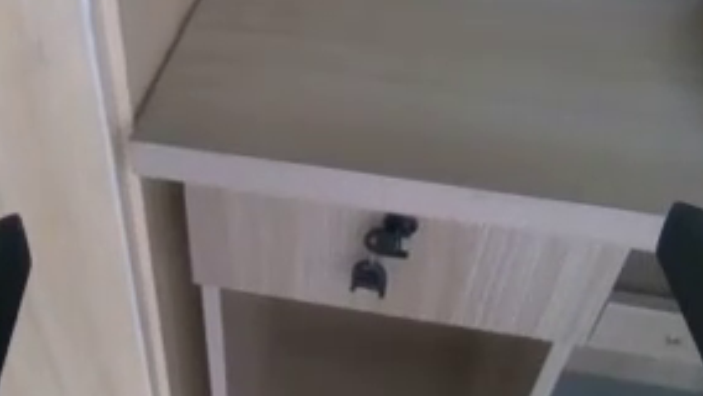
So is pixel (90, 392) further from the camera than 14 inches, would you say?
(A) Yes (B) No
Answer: A
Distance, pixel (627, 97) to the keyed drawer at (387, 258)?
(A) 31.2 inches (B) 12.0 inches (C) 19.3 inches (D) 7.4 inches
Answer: D
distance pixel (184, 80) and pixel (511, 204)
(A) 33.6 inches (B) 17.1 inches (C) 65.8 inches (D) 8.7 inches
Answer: D
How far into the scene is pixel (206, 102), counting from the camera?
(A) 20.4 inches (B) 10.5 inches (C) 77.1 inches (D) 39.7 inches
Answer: A
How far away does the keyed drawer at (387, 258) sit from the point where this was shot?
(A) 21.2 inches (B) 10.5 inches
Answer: A
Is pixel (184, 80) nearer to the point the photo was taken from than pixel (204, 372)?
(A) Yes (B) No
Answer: A
